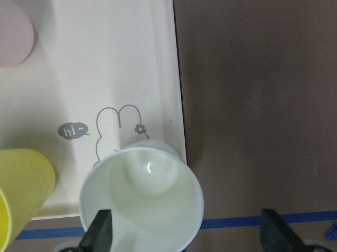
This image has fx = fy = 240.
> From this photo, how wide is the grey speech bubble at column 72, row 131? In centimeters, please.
~1.6 cm
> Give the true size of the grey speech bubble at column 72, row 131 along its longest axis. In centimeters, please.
~2.9 cm
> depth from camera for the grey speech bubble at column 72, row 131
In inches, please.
~9.0 in
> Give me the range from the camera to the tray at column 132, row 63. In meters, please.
~0.220 m
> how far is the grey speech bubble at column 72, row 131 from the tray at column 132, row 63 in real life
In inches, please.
~3.3 in
